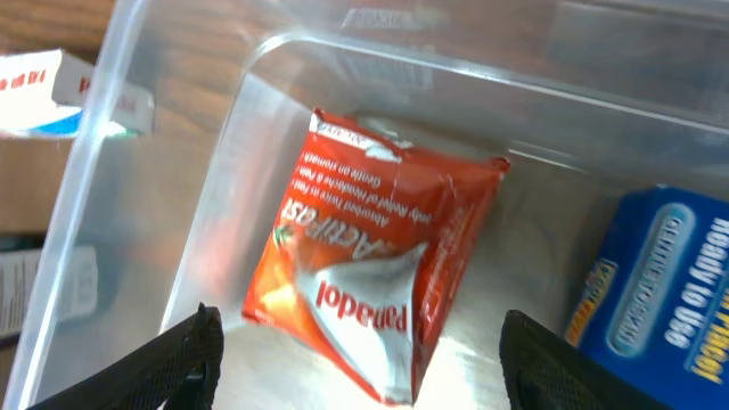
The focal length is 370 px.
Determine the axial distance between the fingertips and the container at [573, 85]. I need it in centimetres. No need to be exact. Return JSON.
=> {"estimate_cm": 8}
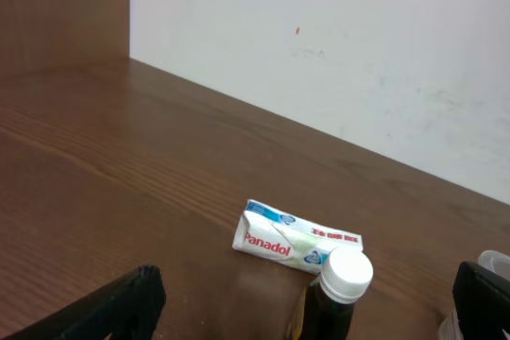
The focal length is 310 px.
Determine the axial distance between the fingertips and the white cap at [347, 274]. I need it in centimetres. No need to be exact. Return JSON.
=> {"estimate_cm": 7}
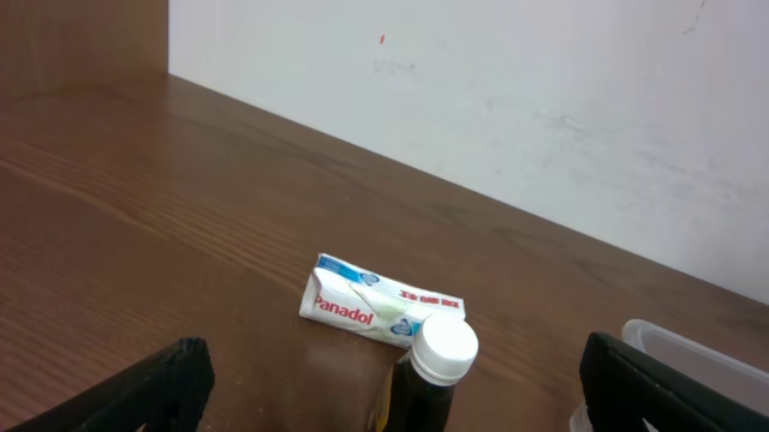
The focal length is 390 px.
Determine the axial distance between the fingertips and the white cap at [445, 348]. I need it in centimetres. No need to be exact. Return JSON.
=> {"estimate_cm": 7}
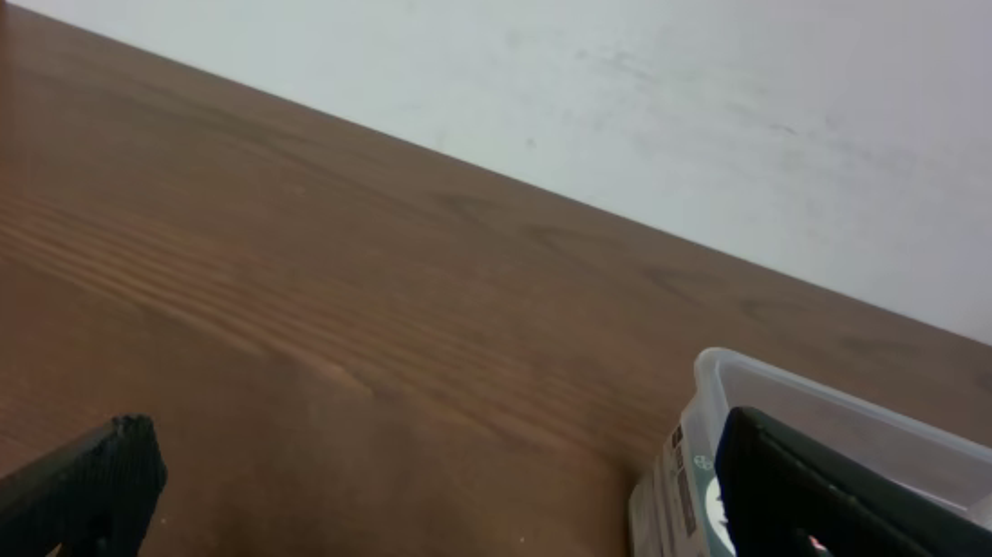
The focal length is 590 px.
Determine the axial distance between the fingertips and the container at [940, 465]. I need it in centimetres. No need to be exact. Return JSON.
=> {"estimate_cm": 13}
